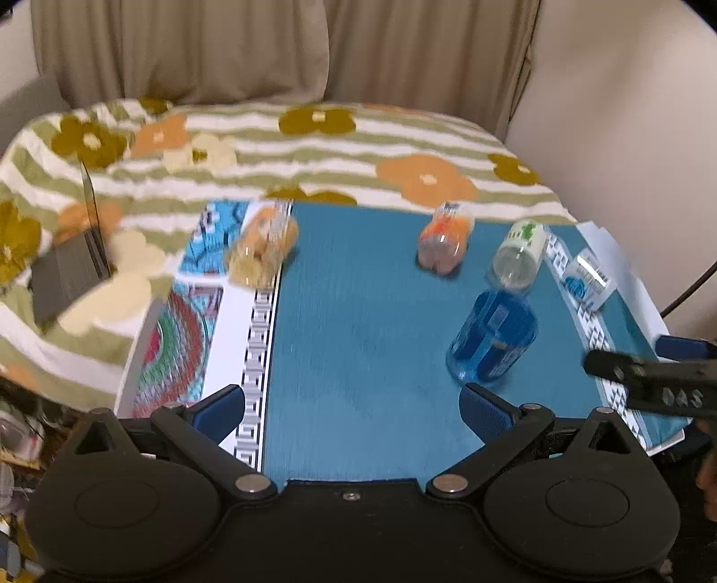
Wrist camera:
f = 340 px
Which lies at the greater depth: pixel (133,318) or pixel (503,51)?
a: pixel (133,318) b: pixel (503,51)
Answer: b: pixel (503,51)
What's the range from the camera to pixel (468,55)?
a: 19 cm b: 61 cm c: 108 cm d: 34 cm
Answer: c: 108 cm
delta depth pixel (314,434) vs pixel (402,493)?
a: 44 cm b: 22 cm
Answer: b: 22 cm
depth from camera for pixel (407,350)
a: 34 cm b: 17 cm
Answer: a: 34 cm
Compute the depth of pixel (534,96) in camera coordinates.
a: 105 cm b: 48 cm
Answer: a: 105 cm
